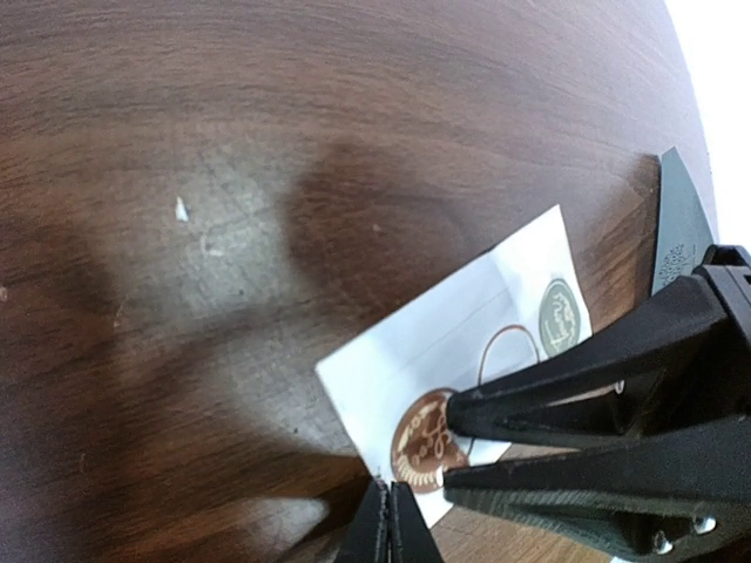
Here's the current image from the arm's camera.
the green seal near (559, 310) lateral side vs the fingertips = right
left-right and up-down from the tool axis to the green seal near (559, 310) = right by 6.6 cm; up by 2.1 cm
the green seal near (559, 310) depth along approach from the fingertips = 6.7 cm
